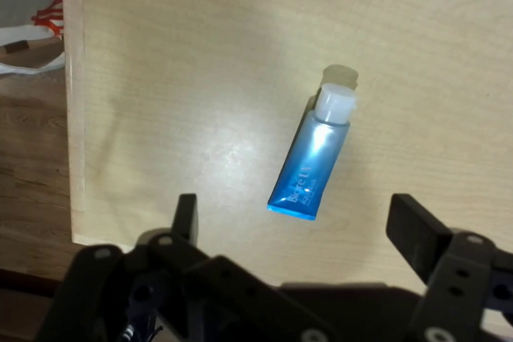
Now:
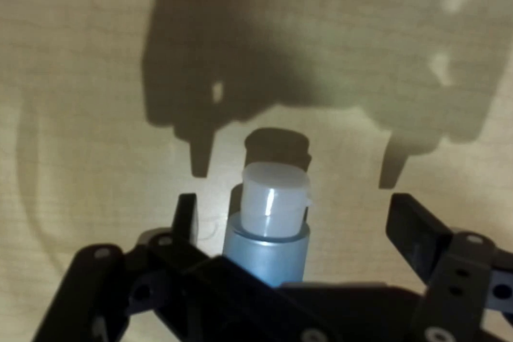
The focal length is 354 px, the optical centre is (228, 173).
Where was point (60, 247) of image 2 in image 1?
[200, 121]
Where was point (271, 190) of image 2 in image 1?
[334, 97]
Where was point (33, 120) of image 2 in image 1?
[207, 43]
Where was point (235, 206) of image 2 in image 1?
[308, 108]
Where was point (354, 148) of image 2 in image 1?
[382, 82]
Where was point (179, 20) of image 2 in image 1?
out of view
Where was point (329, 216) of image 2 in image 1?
[360, 120]
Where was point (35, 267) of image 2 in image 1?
[182, 132]
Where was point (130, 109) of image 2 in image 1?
[263, 43]
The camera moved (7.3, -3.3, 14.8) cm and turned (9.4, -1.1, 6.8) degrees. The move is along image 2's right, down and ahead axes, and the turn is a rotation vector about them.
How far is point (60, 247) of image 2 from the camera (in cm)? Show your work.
Match in image 1: (200, 121)
Lens distortion: small
Corrected for the turn = (200, 121) rotated by (-9.4, 1.1, -6.8) degrees = (205, 183)
Disparity in x = 205 − 60 = 145 px
Pixels from centre = 205 − 228 = -23 px
Depth = (focal length × move right − pixels from centre × move ahead) / disparity = (354 × 7.3 − (-23) × 14.8) / 145 = (2584.2 − (-340.4)) / 145 = 2924.6 / 145 = 20.2 cm
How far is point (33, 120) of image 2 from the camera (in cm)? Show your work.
Match in image 1: (207, 43)
Lens distortion: small
Corrected for the turn = (207, 43) rotated by (-9.4, 1.1, -6.8) degrees = (203, 108)
Disparity in x = 203 − 33 = 170 px
Pixels from centre = 203 − 228 = -25 px
Depth = (focal length × move right − pixels from centre × move ahead) / disparity = (354 × 7.3 − (-25) × 14.8) / 170 = (2584.2 − (-370)) / 170 = 2954.2 / 170 = 17.4 cm
